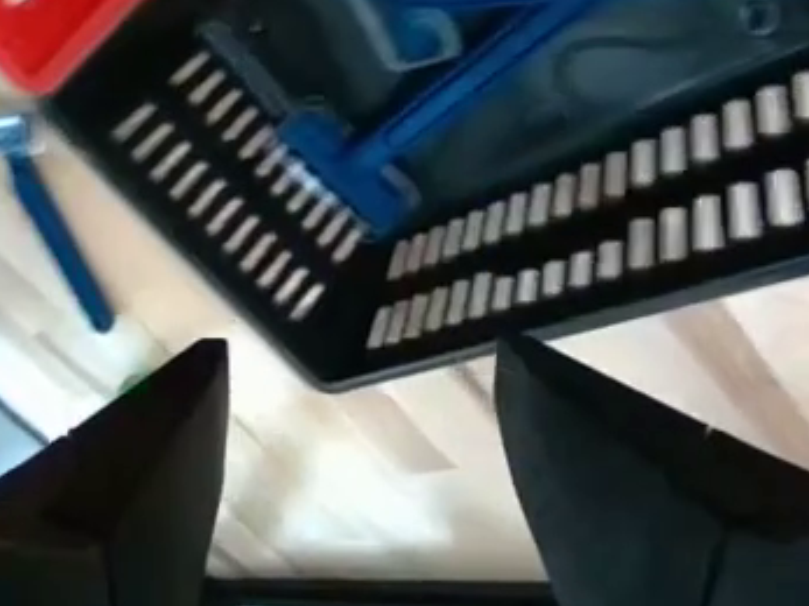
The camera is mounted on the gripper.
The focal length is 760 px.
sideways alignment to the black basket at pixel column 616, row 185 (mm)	right by 59
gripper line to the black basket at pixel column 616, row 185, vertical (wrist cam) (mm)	up by 10
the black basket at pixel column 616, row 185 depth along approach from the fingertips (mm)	69
